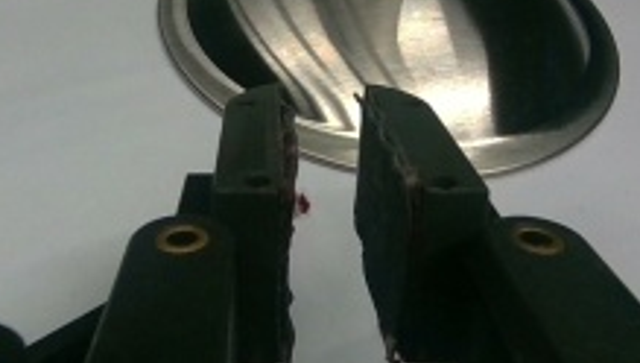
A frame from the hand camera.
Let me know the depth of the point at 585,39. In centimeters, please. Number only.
20.6

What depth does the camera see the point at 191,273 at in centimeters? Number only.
6.7

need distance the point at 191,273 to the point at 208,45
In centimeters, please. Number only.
12.6

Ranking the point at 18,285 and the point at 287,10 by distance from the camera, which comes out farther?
point at 287,10

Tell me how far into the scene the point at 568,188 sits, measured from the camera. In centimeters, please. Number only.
16.8

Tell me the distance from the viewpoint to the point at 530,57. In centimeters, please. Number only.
19.5

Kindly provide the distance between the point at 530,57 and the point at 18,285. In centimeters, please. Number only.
15.4

